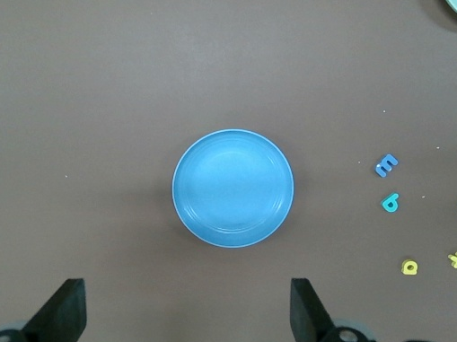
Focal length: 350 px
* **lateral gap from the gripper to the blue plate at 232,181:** right 46 mm
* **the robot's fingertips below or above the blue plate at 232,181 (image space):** below
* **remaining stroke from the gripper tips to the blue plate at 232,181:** 417 mm
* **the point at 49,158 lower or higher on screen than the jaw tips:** higher
